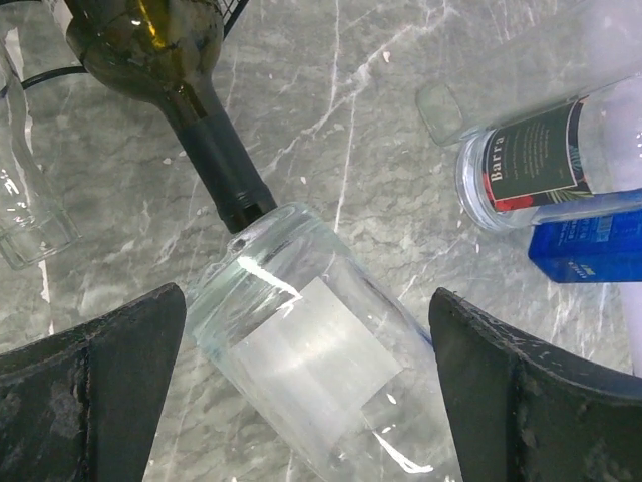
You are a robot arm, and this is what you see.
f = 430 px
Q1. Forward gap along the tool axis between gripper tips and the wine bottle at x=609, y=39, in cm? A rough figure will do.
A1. 17 cm more.

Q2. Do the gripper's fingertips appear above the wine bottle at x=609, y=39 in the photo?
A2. No.

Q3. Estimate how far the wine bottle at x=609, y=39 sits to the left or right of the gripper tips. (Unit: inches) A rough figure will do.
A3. 7 in right to line up with the wine bottle at x=609, y=39.

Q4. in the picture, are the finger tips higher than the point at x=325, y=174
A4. No.

